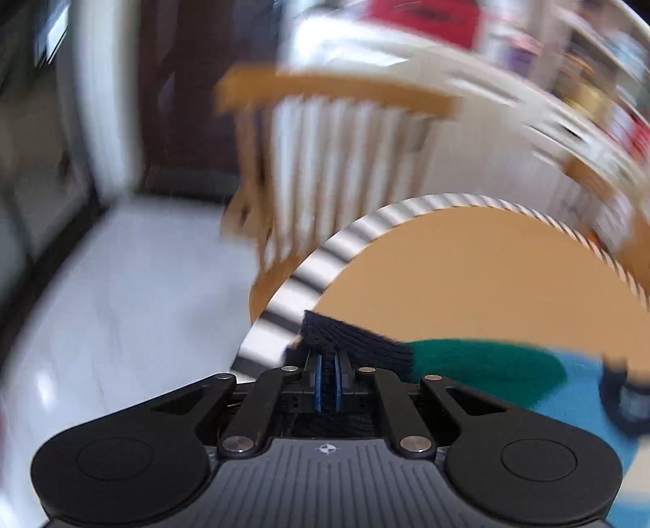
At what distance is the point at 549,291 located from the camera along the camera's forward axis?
1.071ft

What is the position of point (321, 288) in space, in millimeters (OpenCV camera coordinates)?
(-5, 6, 259)

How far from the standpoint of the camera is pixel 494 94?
76.2cm

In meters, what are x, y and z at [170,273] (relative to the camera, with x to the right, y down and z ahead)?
(-0.637, -0.031, 1.126)

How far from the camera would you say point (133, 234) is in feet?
4.082

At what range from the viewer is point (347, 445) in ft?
0.204

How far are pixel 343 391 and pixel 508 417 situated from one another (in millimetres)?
54

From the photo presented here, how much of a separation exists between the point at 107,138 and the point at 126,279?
0.837 metres

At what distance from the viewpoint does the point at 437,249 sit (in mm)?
328

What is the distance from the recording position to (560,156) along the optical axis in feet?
2.808

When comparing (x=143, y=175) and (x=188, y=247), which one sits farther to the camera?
(x=143, y=175)

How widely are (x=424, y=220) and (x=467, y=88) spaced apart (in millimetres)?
762

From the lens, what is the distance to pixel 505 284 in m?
0.314

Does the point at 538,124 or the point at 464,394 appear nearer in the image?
the point at 464,394

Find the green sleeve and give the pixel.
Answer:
(486, 365)

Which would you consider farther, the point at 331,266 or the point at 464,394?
the point at 331,266

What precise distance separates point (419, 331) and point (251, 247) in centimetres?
115.3

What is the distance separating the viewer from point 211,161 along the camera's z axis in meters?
1.495
